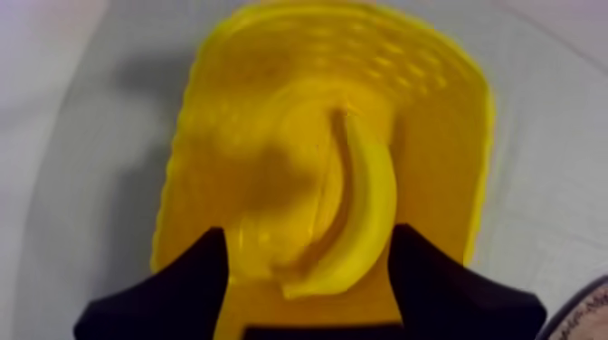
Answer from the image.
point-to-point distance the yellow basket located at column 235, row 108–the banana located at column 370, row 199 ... 13 cm
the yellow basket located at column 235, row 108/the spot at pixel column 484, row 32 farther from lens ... the spot at pixel column 484, row 32
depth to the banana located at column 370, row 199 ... 29 cm
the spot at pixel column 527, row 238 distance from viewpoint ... 31 cm
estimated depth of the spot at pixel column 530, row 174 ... 31 cm
